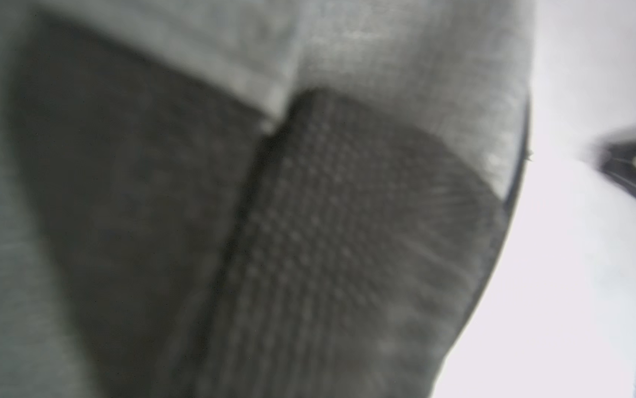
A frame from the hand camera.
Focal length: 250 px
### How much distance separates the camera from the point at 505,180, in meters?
0.072 m from the camera.

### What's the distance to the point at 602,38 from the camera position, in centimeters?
I'd estimate 31.3 cm.

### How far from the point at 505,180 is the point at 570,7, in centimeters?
It comes to 43.7 cm.

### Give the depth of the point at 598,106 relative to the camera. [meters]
0.337 m.

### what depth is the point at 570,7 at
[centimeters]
The point at 570,7 sits about 32.2 cm away.

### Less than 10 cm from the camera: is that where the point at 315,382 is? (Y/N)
Y

